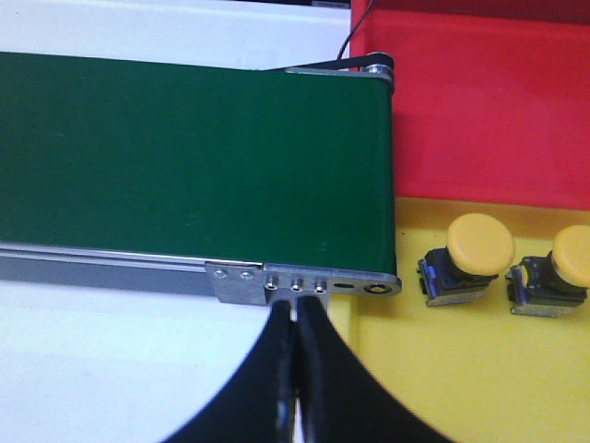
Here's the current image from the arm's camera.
**The yellow button at 480,244 or the red tray at 492,96, farther from camera?**
The red tray

**Is the yellow button at 480,244 more than 1 inch wide, edge to edge?**
Yes

**Find the distance between the yellow tray at 489,374 and the camera. A rough figure will do.**
12 inches

